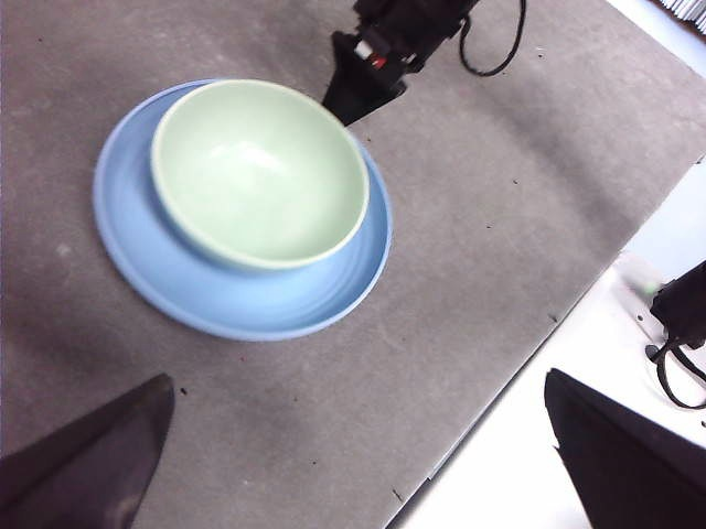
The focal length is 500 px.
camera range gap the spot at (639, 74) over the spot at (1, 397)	45.6 cm.
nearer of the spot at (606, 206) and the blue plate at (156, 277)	The blue plate at (156, 277).
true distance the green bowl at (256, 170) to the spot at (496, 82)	38.5 cm.
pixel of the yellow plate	Not in view.
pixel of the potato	Potato not found.
